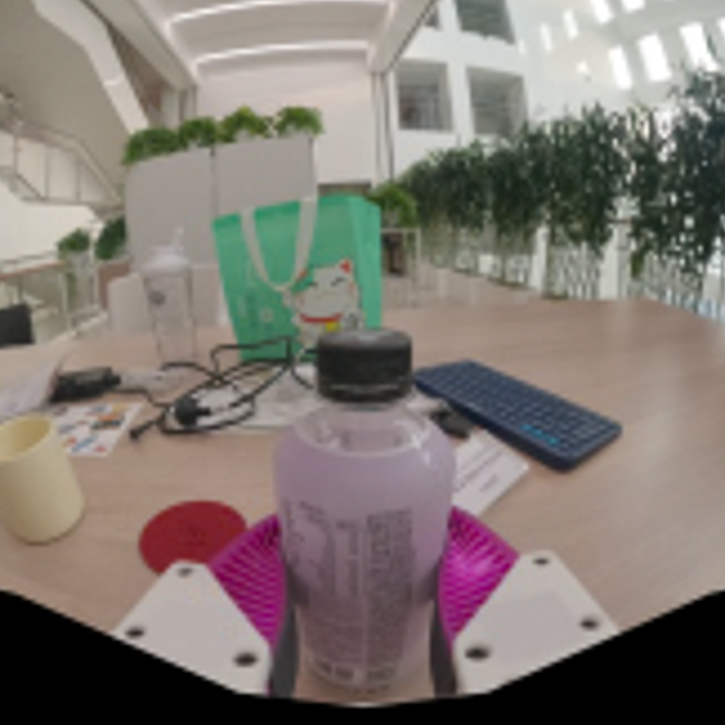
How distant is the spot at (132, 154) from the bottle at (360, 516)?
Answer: about 3540 mm
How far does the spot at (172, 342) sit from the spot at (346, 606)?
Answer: about 606 mm
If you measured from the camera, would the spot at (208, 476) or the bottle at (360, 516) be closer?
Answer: the bottle at (360, 516)
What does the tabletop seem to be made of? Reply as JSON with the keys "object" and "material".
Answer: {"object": "tabletop", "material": "wood or wood-look laminate"}
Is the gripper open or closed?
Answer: It is partly open, with its fingers around a bottle.
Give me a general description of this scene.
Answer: A table in a bright, modern indoor space holds a mix of everyday items, including a keyboard, a green bag with a cartoon cat, some tangled black cables and a pale yellow cup. A drink with a dark cap is right in front of the camera. Leafy green plants and white walls fill the background.
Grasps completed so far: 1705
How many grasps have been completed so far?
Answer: 1705 grasps
